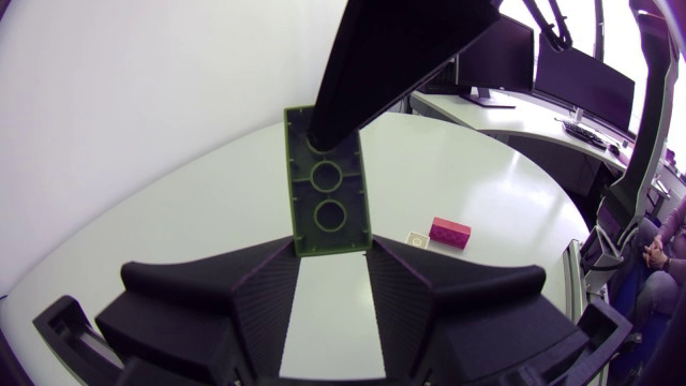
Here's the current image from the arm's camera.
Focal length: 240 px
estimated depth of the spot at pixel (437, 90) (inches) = 46.1
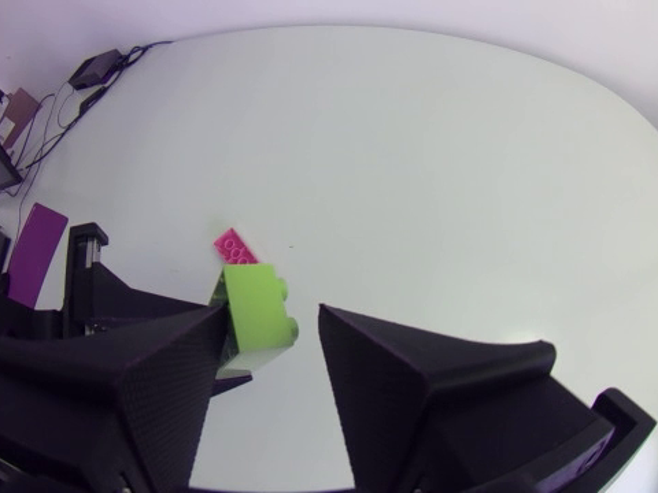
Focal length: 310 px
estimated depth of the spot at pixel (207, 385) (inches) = 4.3
